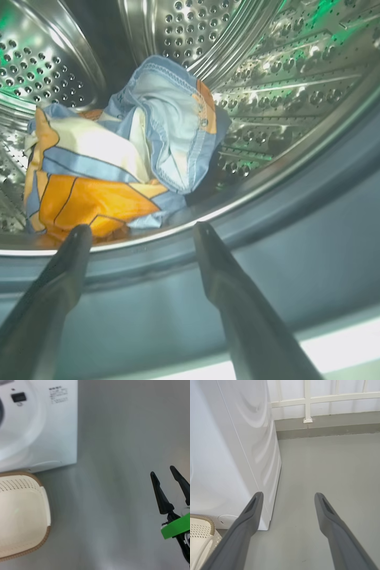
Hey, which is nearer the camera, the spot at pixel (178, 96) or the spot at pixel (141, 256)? The spot at pixel (141, 256)
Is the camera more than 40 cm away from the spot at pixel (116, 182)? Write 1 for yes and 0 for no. 0
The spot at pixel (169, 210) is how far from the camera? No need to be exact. 20 cm
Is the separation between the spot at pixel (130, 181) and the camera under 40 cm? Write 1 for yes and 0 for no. 1
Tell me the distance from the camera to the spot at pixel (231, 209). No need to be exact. 17 cm
